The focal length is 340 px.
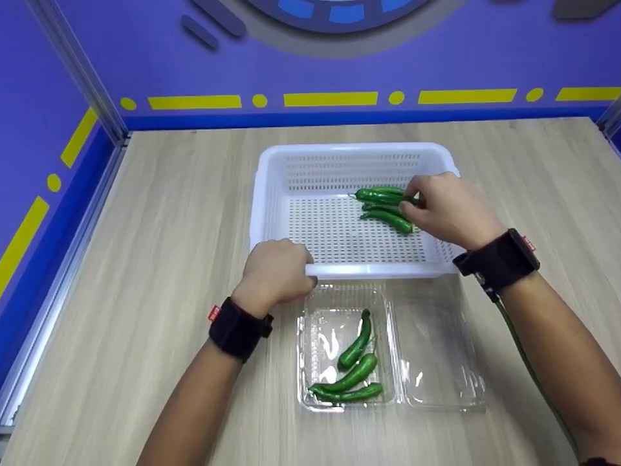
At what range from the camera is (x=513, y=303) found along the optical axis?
40.0 cm

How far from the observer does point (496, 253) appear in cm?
39.1

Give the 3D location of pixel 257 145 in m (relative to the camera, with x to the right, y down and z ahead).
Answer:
(-0.126, -0.208, 0.803)

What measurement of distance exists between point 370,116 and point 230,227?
0.43 meters

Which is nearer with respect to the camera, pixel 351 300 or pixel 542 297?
pixel 542 297

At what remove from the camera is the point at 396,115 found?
32.30 inches

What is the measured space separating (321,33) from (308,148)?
9.96 inches

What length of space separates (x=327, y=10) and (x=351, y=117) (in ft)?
0.80

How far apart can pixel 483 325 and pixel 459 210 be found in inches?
9.35

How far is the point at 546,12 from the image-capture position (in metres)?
0.65

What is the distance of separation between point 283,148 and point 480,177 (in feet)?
1.41

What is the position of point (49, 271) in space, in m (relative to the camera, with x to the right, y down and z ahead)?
(-0.504, 0.075, 0.655)

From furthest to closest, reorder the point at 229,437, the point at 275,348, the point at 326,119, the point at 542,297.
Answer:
1. the point at 326,119
2. the point at 275,348
3. the point at 229,437
4. the point at 542,297

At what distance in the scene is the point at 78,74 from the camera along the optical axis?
0.72 m

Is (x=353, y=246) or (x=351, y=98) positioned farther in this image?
(x=351, y=98)

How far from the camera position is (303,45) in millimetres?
707

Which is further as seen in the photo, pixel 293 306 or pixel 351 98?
pixel 351 98

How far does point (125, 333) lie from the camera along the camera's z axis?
21.76 inches

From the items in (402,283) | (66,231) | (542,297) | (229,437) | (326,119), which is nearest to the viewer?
(542,297)

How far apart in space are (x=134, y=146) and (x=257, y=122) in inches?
11.57

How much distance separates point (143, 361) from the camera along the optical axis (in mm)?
529

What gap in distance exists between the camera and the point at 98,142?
2.627 feet

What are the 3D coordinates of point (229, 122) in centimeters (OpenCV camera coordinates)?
(-20.2, -27.8, 84.9)
